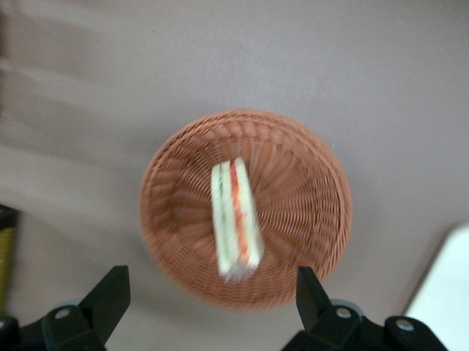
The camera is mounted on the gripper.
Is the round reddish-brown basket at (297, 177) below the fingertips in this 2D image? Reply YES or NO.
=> NO
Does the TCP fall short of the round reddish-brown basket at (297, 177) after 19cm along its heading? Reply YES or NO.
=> YES
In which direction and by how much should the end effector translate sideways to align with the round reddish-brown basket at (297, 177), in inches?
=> right 4.0in
